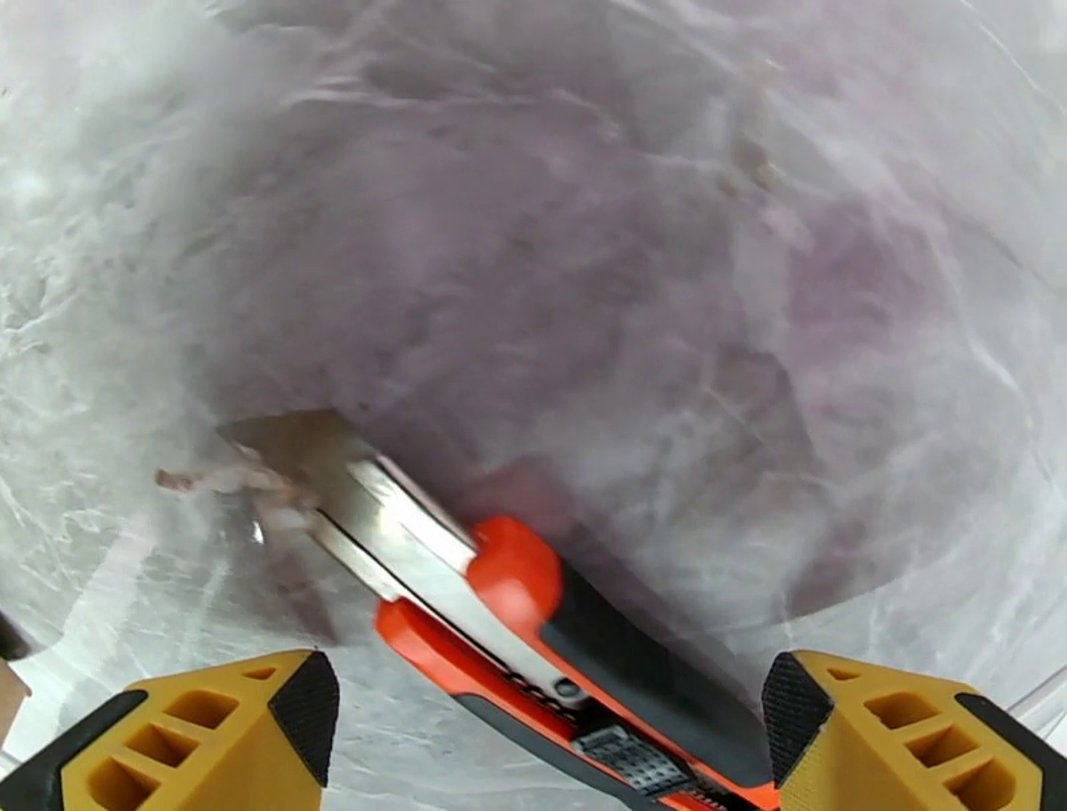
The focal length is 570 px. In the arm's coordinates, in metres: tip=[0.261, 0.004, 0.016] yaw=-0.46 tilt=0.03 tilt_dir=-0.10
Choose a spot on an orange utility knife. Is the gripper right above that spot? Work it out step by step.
Orange utility knife: pixel (534, 614)
Where the gripper would land: (560, 685)
Error right in the image ≈ -0.004 m
Error up in the image ≈ 0.022 m
Image right, in the arm's axes = (cos(yaw), sin(yaw)) = (cos(-0.46), sin(-0.46)) = (0.896, -0.444)
Image up, in the arm's axes = (-sin(yaw), cos(yaw)) = (0.444, 0.896)
Move = error right × image right + error up × image up = -0.004 × (0.896, -0.444) + 0.022 × (0.444, 0.896) = (0.006, 0.021) m
Target = tip + move = (0.261, 0.004) + (0.006, 0.021) = (0.267, 0.025) m
Length of the move = √(0.006² + 0.021²) = 0.022 m
Lined up (within 0.02 m)? 0.022 ≥ 0.02, so no
